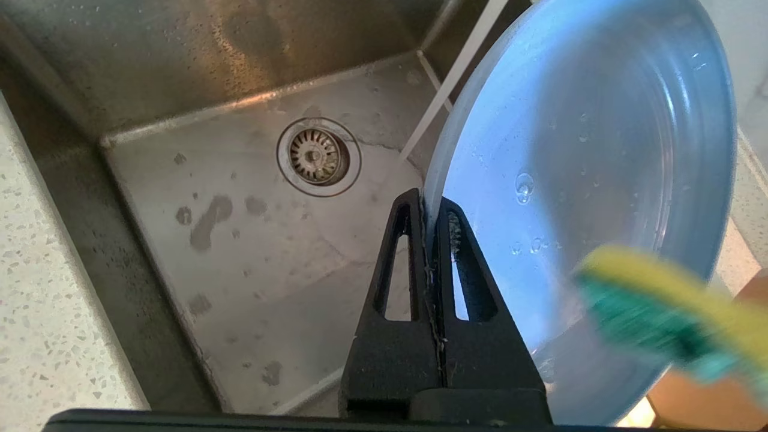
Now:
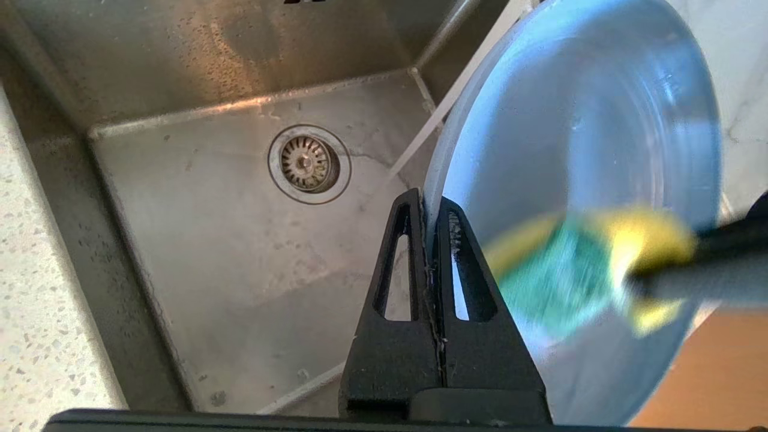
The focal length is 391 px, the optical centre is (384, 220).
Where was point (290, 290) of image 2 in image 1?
[307, 283]
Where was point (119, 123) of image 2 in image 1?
[129, 129]
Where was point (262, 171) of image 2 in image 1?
[272, 167]
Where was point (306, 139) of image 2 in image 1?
[314, 132]
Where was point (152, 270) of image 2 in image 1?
[171, 272]
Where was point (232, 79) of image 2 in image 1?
[235, 77]
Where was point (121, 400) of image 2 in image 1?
[142, 401]
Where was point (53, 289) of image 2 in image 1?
[68, 297]
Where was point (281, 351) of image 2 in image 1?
[302, 345]
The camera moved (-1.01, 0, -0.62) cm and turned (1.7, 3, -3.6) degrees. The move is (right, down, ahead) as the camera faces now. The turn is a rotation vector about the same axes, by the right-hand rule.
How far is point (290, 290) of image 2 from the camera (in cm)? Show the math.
Same point in image 1: (307, 283)
Lens distortion: small
Corrected for the turn = (307, 283) rotated by (-1.7, -3, 3.6) degrees = (281, 290)
Parallax in x = 281 - 290 = -9 px, too small to triangulate
Estimated depth ~ 48.9 cm
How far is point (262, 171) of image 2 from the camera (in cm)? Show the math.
Same point in image 1: (272, 167)
Lens distortion: small
Corrected for the turn = (272, 167) rotated by (-1.7, -3, 3.6) degrees = (253, 170)
Parallax in x = 253 - 262 = -9 px, too small to triangulate
Estimated depth ~ 51.5 cm
